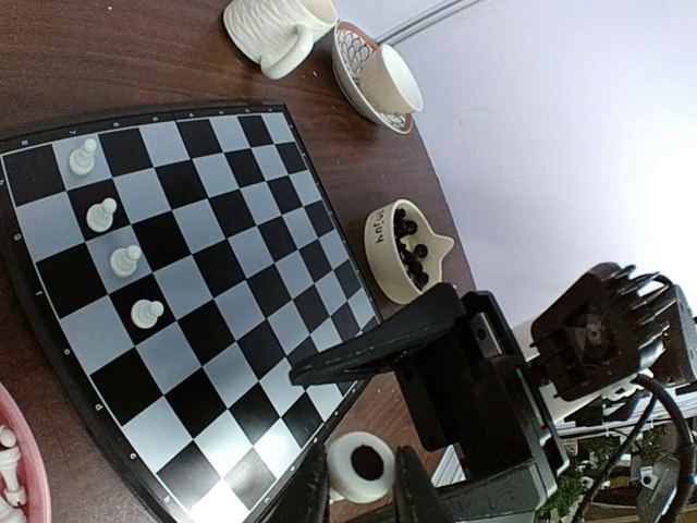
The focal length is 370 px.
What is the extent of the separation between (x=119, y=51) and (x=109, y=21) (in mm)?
36

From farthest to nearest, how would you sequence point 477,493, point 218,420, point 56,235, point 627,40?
point 627,40 > point 218,420 > point 56,235 > point 477,493

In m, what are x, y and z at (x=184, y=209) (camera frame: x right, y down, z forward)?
(-0.114, -0.041, 0.219)

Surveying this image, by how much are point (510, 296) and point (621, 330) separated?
0.718m

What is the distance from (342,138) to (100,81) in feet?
1.001

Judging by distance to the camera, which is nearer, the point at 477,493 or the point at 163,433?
the point at 477,493

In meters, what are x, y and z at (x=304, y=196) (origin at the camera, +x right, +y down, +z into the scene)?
(-0.049, -0.068, 0.327)

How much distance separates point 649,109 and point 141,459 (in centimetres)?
87.8

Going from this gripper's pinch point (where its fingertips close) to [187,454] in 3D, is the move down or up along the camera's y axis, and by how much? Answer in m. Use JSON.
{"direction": "down", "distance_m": 0.051}

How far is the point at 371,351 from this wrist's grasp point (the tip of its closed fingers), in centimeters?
5.5

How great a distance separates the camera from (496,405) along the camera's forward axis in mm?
146

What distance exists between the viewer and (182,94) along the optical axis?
0.254 metres

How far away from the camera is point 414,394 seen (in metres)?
0.187

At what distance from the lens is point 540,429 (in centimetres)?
14.2

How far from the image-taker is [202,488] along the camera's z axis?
0.175 m

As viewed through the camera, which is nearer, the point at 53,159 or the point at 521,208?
the point at 53,159

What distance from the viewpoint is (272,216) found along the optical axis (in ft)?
0.941

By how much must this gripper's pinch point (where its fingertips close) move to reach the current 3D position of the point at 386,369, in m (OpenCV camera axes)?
(0.013, -0.001, 0.095)

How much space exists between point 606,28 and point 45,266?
896 mm

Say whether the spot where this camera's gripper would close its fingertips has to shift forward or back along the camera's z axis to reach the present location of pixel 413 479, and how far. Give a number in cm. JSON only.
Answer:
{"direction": "back", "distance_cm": 2.0}

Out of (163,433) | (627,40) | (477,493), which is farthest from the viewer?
(627,40)

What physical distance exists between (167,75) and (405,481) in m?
0.318

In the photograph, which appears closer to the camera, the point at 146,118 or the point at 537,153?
the point at 146,118

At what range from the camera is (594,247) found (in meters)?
0.643

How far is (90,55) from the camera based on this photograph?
0.186 meters

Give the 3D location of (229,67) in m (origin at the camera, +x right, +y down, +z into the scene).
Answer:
(-0.127, -0.201, 0.307)

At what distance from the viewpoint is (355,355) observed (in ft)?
0.465
